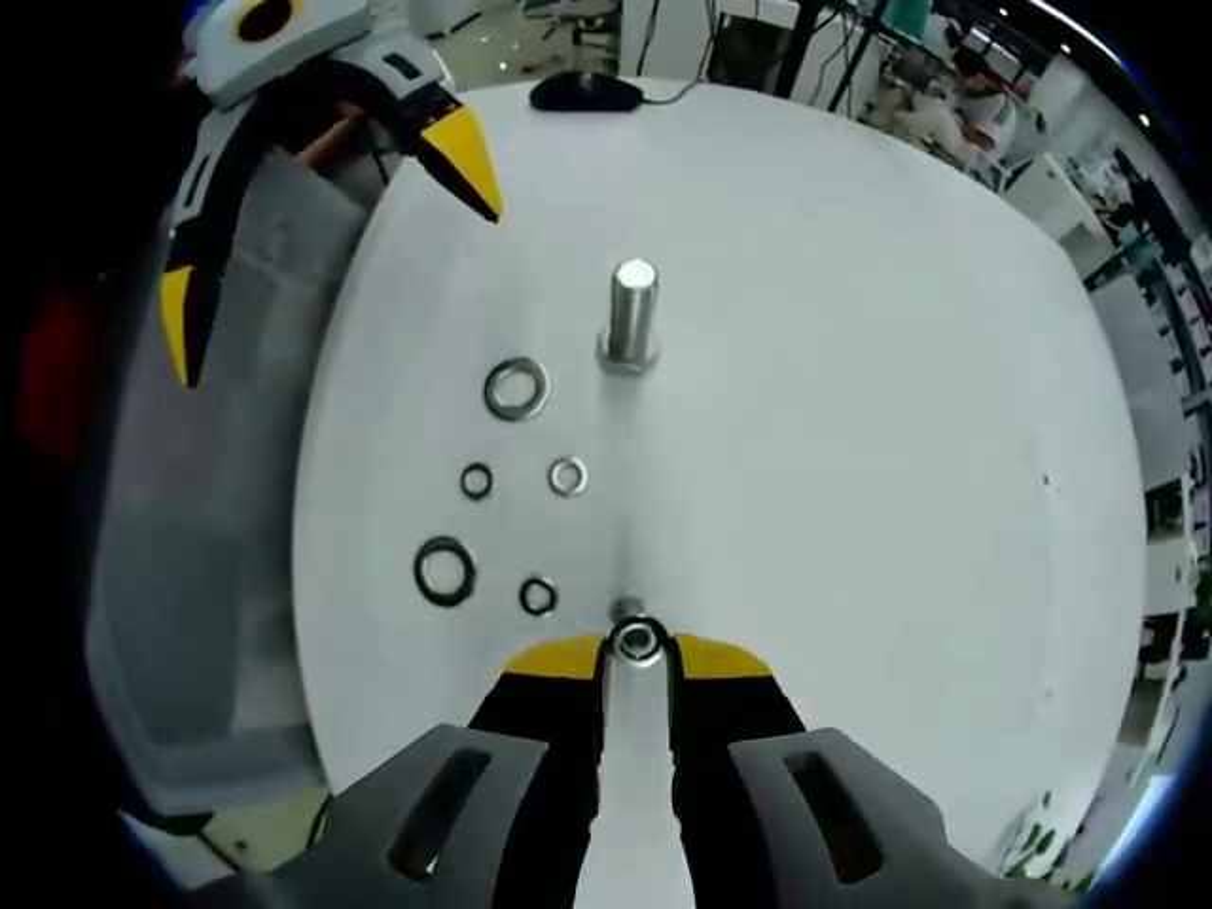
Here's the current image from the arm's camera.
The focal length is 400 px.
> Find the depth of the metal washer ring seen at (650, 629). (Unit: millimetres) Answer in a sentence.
The depth is 126 mm.
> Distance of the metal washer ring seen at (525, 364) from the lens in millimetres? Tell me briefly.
Roughly 205 mm from the viewpoint.
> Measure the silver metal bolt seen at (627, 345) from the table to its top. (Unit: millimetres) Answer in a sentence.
Its top is 66 mm up.
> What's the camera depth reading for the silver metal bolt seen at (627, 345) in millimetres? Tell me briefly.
Estimated at 186 mm.
